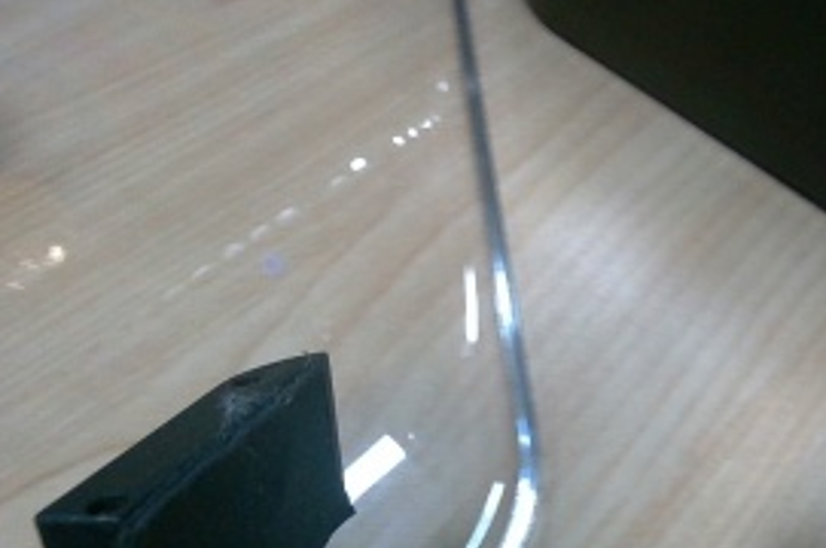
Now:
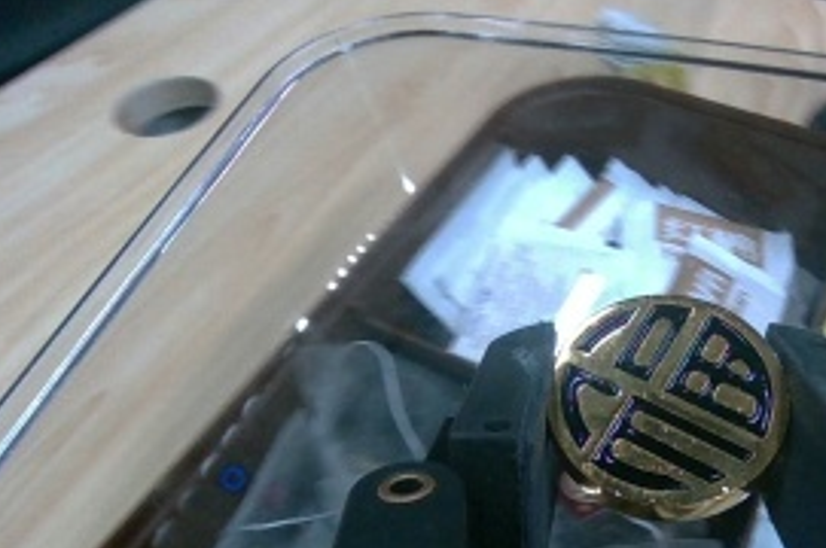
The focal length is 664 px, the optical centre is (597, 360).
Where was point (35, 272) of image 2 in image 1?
out of view
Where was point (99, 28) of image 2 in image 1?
out of view
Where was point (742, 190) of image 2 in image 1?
out of view
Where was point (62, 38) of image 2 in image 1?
out of view
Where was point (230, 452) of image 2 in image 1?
out of view
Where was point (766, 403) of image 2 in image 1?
moved
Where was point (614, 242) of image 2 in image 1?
out of view
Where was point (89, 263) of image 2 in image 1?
out of view
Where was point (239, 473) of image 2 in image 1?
out of view
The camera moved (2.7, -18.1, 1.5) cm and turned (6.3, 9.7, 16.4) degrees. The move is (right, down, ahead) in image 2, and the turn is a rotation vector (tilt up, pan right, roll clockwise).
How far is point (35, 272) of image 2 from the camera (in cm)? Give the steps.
In image 1: out of view, so can't triangulate
Depth by eye ~ 26.9 cm
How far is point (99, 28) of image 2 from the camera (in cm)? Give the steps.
In image 1: out of view, so can't triangulate
Depth by eye ~ 37.5 cm
